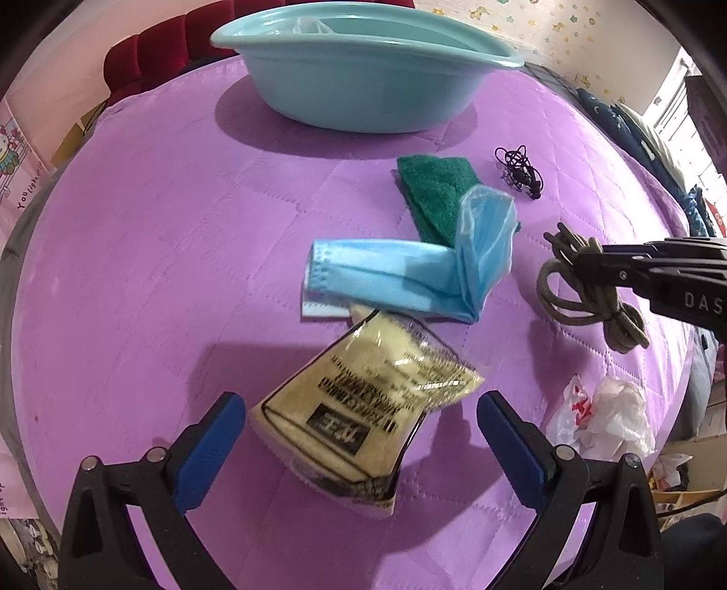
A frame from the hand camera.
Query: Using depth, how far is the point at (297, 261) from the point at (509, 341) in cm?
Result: 12.7
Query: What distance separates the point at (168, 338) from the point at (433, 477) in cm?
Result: 15.6
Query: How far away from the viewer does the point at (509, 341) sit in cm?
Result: 14.2
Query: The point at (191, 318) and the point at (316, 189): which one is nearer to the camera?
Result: point at (191, 318)
